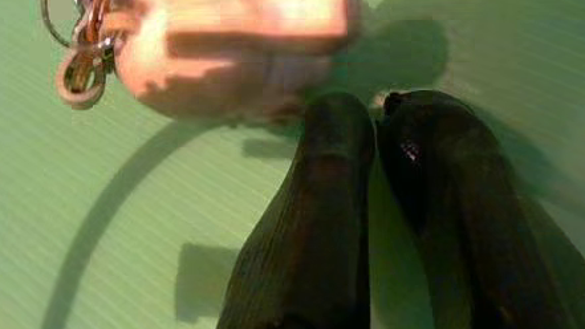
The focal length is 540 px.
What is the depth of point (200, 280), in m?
0.120
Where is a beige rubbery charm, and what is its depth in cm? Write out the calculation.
Pixel: (219, 43)
Opposite edges: (116, 41), (350, 41)
Size in the image = 350 - 116 = 234 px
Physical size: about 3.9 cm
Distance = focal length * physical size / size in the image = 540 * 3.9 / 234 = 9.0 cm
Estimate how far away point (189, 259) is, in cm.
12.1
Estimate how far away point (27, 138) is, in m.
0.142
